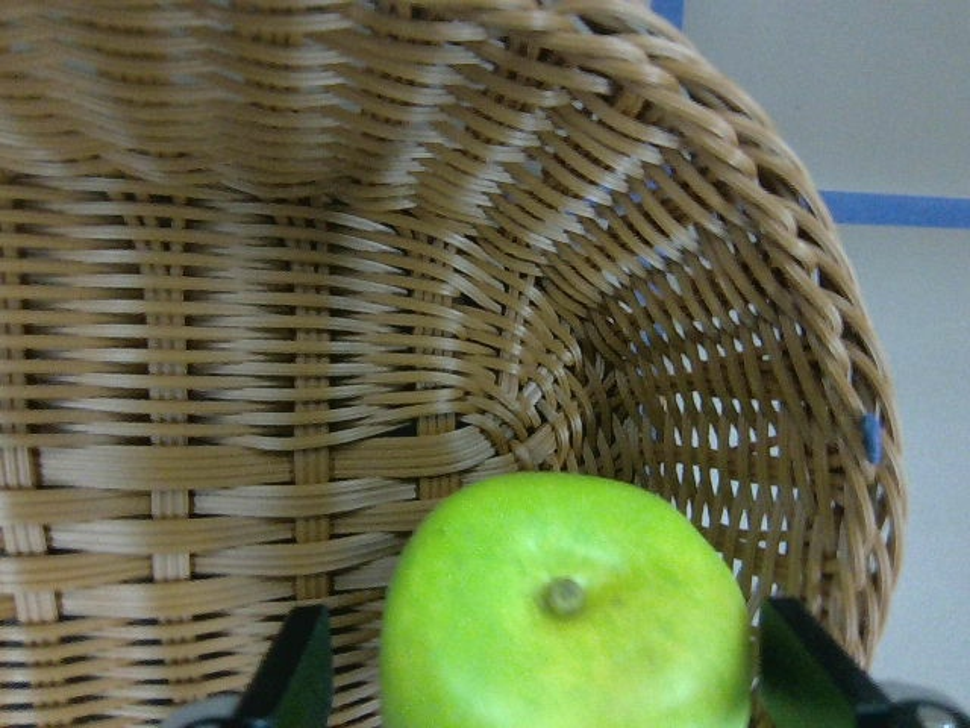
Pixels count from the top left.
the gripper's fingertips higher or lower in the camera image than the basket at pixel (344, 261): lower
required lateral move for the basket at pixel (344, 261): left
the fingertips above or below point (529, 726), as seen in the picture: above
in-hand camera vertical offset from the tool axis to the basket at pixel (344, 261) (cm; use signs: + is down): -8.1
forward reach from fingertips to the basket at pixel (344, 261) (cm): 3.1
